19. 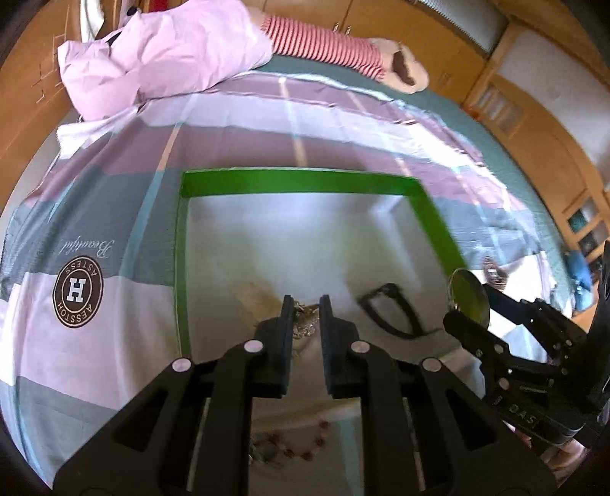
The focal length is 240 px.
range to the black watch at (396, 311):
0.241 meters
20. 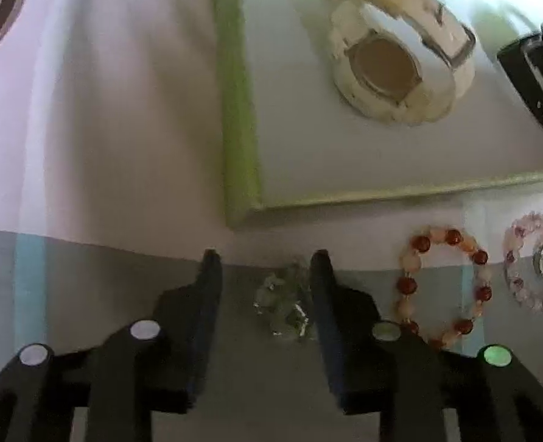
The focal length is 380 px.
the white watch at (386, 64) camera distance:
0.147 meters
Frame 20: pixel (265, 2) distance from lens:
0.158 meters
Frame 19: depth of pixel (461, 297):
0.151 meters
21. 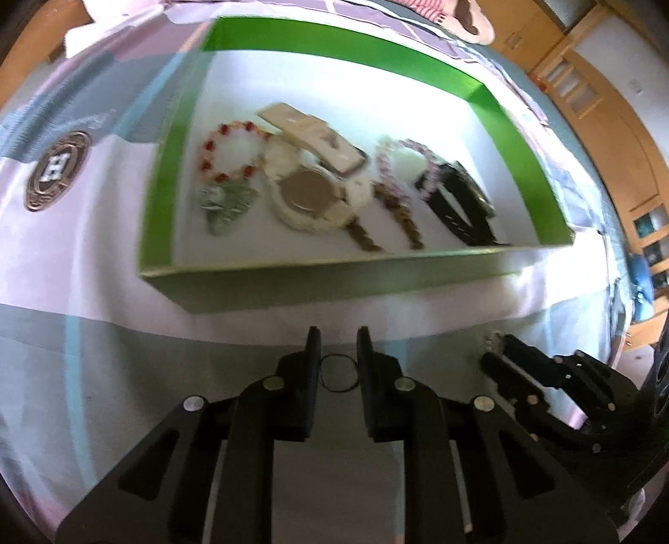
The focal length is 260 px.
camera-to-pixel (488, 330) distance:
0.179 meters
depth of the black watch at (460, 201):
0.198 meters
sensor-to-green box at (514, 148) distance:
0.190 meters
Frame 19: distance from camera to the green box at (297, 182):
0.230 meters
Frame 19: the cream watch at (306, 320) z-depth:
0.138 meters
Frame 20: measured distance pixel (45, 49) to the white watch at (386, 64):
0.156 meters
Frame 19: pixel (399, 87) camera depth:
0.742 meters
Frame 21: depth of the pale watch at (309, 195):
0.146 meters
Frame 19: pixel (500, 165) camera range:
0.715 meters
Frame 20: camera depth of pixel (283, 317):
0.145 meters
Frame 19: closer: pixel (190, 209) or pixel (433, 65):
pixel (190, 209)
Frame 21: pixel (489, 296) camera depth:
0.189 meters
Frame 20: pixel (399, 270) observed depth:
0.157 meters
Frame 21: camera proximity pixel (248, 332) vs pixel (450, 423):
pixel (450, 423)
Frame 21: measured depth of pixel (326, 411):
0.128 meters
